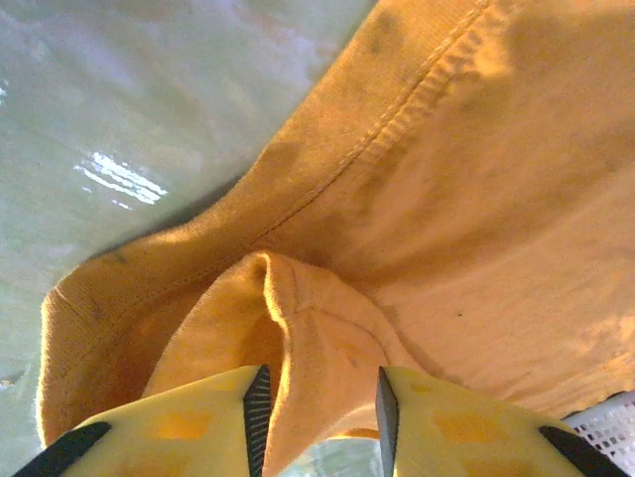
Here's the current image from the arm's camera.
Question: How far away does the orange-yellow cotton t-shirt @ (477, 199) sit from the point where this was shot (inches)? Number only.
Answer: 5.6

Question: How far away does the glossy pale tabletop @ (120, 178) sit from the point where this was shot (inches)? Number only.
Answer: 3.8

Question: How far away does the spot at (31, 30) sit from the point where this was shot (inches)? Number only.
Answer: 2.8

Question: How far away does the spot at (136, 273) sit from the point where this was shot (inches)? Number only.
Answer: 4.6

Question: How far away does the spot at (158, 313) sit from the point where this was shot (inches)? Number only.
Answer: 5.1

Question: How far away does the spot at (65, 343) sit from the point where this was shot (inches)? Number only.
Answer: 4.6

